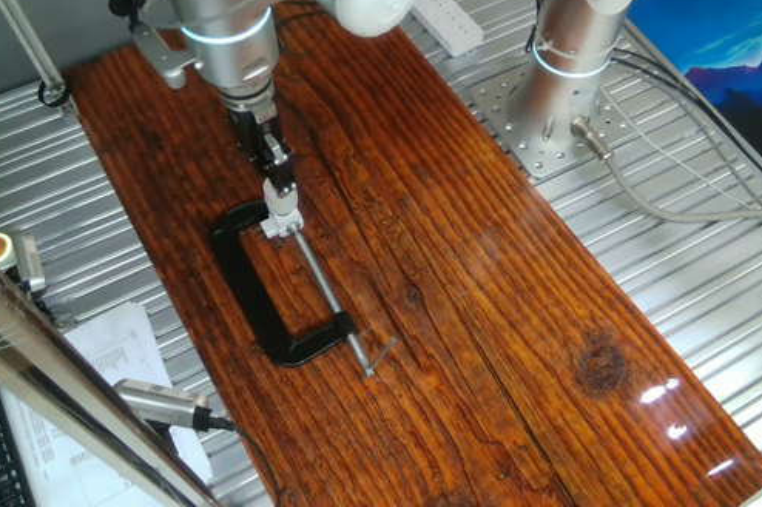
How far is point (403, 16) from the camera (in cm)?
73.1
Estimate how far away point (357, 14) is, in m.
0.688
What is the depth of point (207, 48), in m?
0.765
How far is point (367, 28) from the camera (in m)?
0.708
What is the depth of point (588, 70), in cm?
109.9
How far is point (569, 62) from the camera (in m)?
1.085
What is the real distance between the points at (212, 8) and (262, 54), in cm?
9.4
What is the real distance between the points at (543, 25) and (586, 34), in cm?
7.4
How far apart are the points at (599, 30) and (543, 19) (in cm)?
8.9
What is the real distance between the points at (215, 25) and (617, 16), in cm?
58.5
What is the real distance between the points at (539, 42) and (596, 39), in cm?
9.8
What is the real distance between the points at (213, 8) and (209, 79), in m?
0.115
